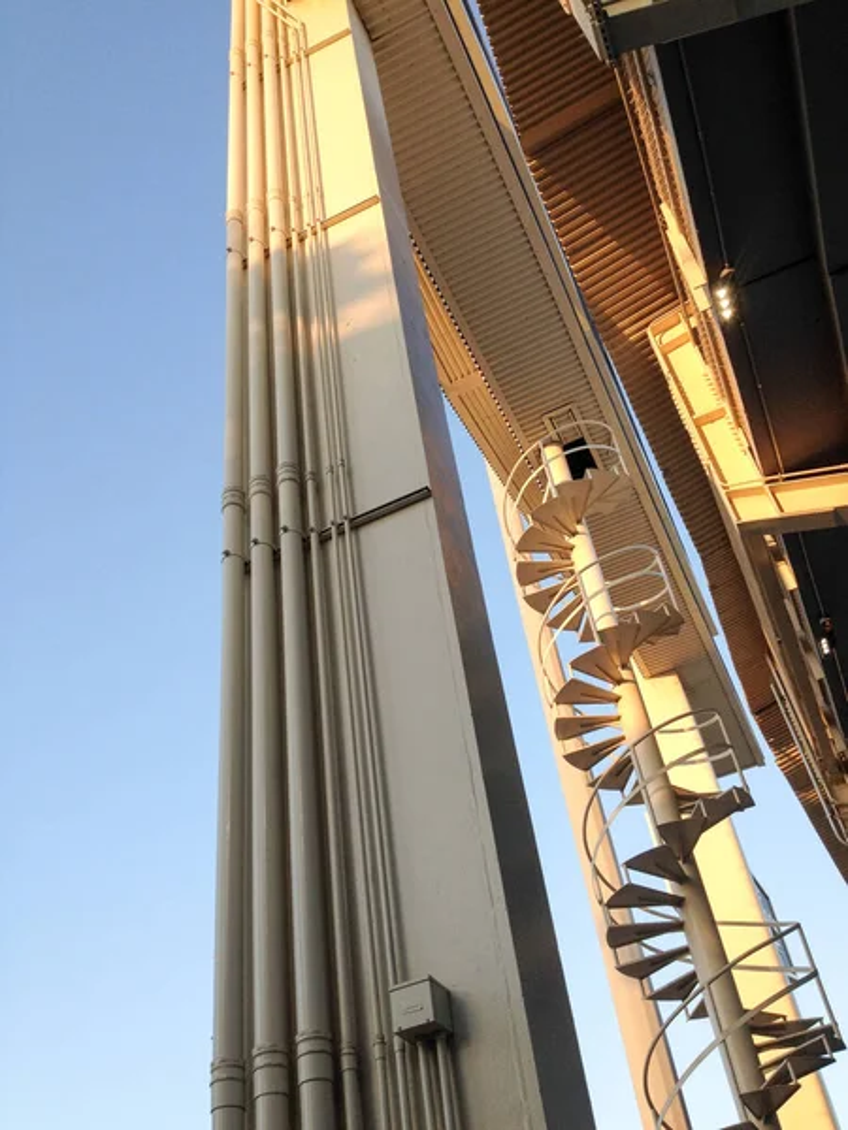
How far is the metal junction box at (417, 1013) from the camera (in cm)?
424.6
